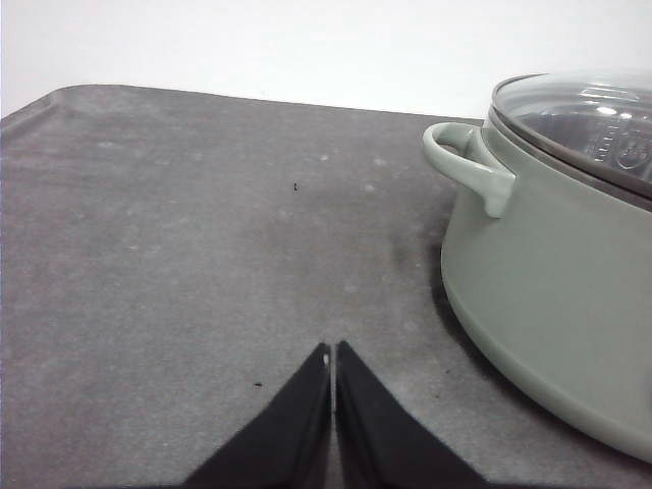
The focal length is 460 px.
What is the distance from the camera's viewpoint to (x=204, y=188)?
45.2 centimetres

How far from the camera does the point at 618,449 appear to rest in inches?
9.09

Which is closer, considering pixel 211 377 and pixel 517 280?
pixel 517 280

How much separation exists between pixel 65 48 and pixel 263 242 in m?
0.514

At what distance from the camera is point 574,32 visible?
0.678 m

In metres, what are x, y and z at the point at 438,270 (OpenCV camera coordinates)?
(0.080, 0.022, 0.374)

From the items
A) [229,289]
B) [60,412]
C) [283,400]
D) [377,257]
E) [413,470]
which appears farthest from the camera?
[377,257]

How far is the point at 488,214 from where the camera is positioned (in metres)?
0.243

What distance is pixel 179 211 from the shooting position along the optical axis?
0.411 meters

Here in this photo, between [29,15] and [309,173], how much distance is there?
1.572 feet

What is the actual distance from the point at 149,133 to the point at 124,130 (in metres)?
0.030

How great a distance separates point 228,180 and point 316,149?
0.139 m

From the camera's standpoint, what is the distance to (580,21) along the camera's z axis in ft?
2.198

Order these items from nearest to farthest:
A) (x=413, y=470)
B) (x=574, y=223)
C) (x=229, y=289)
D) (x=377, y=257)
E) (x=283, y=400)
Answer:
(x=413, y=470), (x=283, y=400), (x=574, y=223), (x=229, y=289), (x=377, y=257)

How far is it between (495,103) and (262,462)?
0.250 m

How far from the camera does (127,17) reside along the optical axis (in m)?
0.645

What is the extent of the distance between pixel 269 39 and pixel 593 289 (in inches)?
23.50

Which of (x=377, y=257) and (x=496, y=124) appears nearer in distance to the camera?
(x=496, y=124)

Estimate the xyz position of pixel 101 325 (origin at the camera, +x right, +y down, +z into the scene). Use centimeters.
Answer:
(-14.7, 5.0, 28.7)

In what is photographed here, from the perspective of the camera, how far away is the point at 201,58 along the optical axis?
0.678m

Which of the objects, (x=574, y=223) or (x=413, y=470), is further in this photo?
(x=574, y=223)

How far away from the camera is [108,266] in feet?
1.102

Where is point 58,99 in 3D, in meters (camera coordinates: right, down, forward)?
(-0.383, -0.197, 0.634)
